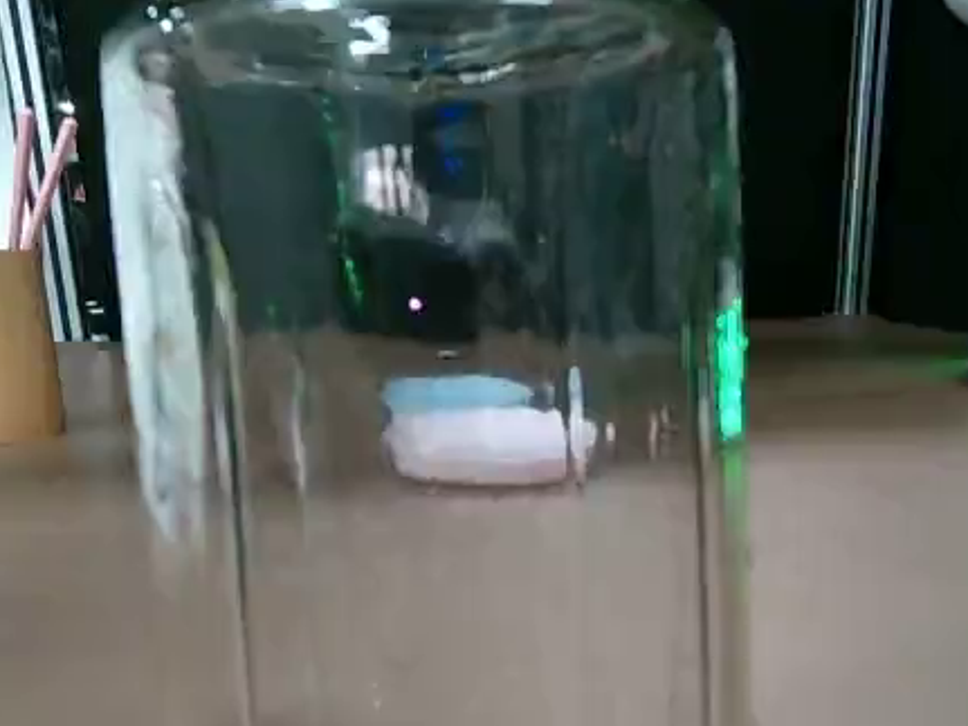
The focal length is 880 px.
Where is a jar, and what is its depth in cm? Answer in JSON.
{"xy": [427, 174], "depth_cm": 10.1}
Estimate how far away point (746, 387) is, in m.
0.752
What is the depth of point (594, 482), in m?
0.112
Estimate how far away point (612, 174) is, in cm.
10.5
